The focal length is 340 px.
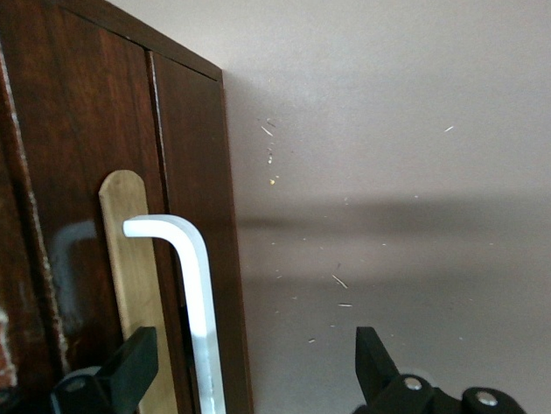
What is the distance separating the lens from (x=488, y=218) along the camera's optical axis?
0.26 meters

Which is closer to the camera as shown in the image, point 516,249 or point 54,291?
point 54,291

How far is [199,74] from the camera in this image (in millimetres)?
230

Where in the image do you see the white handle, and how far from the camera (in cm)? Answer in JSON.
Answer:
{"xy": [196, 295], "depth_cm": 14.6}

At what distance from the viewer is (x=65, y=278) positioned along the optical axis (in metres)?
0.12

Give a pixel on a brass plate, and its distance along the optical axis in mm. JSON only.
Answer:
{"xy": [136, 260], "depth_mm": 147}

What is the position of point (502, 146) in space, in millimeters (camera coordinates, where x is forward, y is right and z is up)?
(247, 167, 44)

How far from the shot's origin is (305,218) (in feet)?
0.94

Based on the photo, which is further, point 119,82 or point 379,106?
point 379,106

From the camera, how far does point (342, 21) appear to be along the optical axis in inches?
9.89

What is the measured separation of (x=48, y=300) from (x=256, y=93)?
0.21 meters

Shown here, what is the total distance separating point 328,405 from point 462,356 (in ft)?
0.43

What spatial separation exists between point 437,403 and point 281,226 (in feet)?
0.66

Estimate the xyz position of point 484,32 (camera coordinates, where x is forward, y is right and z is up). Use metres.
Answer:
(0.236, 0.146, 0.122)

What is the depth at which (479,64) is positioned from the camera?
0.786 ft

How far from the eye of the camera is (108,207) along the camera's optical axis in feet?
0.44

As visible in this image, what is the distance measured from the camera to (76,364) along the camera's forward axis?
11.8cm

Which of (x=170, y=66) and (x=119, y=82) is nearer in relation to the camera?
(x=119, y=82)

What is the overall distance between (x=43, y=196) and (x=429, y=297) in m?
0.28
